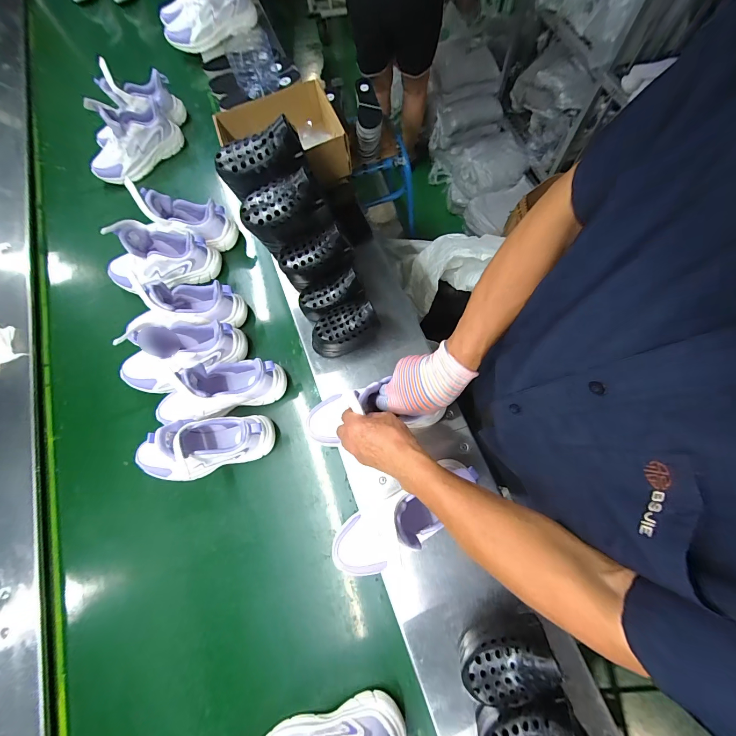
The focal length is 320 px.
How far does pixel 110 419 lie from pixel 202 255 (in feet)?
1.305

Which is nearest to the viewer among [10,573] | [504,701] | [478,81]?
[504,701]

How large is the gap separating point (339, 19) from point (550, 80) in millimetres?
1602

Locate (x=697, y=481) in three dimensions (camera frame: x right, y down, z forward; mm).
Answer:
(192, 66, 188)

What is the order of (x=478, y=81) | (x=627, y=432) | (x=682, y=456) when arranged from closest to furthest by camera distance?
(x=682, y=456) → (x=627, y=432) → (x=478, y=81)

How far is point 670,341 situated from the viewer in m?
0.188

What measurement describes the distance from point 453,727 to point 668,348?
0.607m

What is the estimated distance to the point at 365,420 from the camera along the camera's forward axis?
427mm

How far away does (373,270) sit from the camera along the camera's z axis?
0.699 meters

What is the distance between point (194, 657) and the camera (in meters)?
0.529

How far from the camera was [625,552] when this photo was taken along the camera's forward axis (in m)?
0.229

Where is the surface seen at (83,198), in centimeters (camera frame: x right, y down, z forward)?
(-81.2, -48.4, 91.7)

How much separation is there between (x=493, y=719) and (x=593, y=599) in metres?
0.336

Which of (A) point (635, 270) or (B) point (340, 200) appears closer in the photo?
(A) point (635, 270)

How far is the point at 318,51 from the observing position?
2118 mm

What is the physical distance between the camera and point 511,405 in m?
0.356

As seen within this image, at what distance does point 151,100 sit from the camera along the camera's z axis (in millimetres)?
855

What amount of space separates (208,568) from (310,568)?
185mm

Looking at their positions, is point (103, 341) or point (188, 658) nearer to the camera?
point (188, 658)

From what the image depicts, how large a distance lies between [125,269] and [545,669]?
101.2 centimetres

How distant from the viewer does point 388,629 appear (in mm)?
523

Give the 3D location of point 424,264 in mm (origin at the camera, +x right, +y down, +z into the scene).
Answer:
(187, -347, 1070)

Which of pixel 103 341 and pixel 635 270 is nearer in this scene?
pixel 635 270
